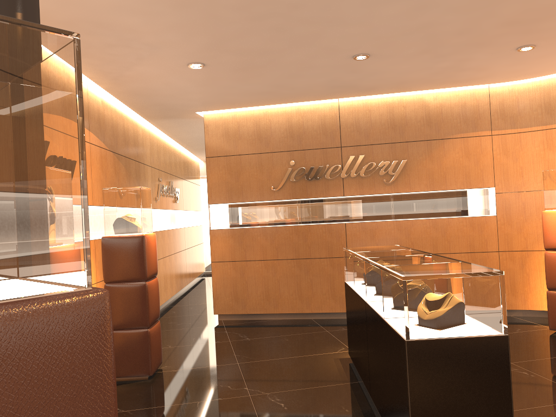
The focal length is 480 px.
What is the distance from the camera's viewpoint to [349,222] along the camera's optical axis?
23.8 feet

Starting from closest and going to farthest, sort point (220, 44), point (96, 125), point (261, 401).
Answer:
1. point (261, 401)
2. point (220, 44)
3. point (96, 125)

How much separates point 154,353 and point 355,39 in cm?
381

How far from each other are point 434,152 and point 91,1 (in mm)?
5069

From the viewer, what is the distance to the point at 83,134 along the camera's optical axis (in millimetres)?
941

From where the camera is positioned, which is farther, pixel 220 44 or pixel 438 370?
pixel 220 44

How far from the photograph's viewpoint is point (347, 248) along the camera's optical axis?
5120mm

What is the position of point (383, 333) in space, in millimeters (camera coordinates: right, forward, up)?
(745, 3398, -879)

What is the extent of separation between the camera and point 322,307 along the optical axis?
7.32 m

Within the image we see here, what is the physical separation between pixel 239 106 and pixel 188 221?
513 centimetres

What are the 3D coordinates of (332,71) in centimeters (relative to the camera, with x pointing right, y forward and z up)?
(65, 580, 165)

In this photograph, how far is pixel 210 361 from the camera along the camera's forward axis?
549 centimetres

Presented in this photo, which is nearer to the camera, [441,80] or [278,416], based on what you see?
[278,416]

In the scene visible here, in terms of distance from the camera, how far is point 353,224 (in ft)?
23.8

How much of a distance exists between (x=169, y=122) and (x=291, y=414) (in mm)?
5714

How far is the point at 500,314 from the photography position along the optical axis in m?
2.82

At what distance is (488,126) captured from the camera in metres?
6.90

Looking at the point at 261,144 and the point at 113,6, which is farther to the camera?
the point at 261,144

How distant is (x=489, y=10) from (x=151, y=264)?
4046 millimetres

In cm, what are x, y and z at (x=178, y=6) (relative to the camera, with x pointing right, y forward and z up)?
(-79, 381, 160)

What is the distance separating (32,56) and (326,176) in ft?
21.3

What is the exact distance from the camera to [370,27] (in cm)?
445

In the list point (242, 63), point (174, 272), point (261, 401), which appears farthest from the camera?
point (174, 272)
